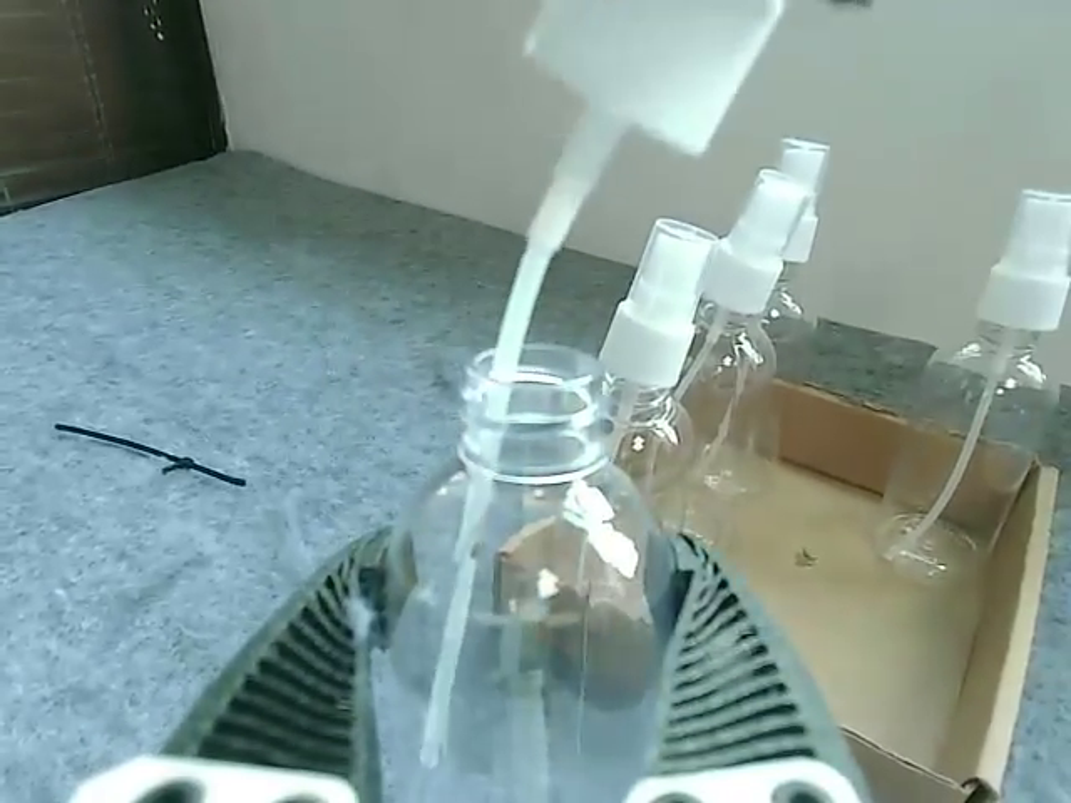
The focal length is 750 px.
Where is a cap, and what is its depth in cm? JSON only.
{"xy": [648, 335], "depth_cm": 19.6}
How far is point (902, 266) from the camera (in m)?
0.43
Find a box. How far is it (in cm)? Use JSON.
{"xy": [916, 664], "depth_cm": 25.7}
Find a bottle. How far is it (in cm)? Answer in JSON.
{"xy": [983, 402], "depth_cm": 25.2}
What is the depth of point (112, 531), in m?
0.30
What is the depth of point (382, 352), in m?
0.42
